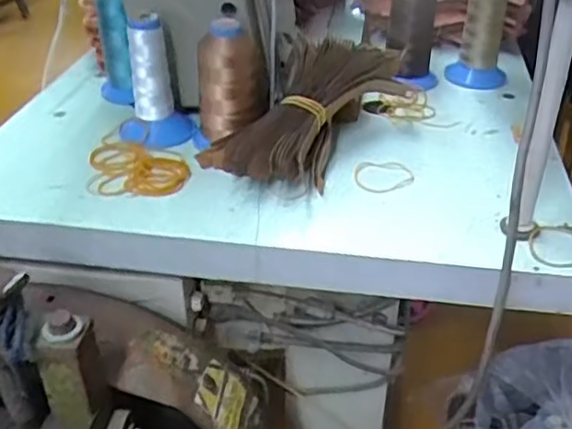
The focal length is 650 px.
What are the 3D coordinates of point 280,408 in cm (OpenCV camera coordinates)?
(-0.6, 22.6, 75.2)

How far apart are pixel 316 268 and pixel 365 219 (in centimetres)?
10.5

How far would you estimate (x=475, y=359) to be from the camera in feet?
3.695

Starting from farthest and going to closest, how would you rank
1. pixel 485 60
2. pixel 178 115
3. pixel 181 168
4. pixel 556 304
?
1. pixel 485 60
2. pixel 178 115
3. pixel 181 168
4. pixel 556 304

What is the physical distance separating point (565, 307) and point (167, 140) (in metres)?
0.369

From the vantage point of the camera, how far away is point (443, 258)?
0.583m

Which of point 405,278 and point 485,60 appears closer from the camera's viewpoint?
point 405,278

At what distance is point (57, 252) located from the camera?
525mm

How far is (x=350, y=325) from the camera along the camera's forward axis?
632mm

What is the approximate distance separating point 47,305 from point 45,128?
205mm

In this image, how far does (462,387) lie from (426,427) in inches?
3.95

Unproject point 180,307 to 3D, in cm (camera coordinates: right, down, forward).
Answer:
(-9.1, 7.9, 55.8)

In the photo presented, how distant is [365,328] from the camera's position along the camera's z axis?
2.094 feet

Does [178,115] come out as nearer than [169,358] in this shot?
No

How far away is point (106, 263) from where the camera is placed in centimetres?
52.5

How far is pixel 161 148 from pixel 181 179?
0.051 metres

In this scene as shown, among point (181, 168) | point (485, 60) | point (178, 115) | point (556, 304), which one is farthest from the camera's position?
point (485, 60)

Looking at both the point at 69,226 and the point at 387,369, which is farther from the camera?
the point at 387,369

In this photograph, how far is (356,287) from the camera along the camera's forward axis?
486 mm

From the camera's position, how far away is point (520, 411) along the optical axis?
3.455 ft

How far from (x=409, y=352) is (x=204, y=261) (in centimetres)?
69.4

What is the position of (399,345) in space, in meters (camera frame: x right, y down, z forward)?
(0.118, 0.137, 0.669)

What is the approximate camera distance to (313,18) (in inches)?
34.27
